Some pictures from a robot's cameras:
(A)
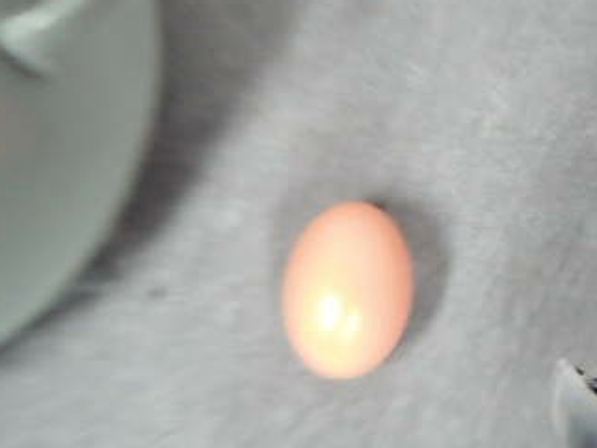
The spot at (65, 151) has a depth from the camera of 267 mm.
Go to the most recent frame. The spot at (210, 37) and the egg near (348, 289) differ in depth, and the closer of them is the egg near (348, 289).
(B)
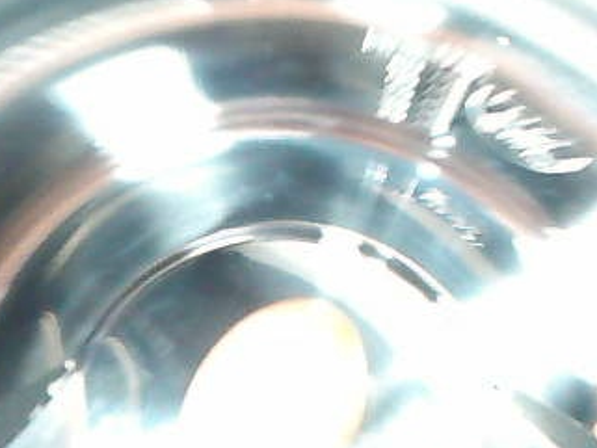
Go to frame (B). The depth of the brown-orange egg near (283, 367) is 266 mm.
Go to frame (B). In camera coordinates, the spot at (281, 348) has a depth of 267 mm.
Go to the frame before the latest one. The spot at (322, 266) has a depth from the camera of 272 mm.
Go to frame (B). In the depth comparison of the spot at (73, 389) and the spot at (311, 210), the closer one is the spot at (73, 389).
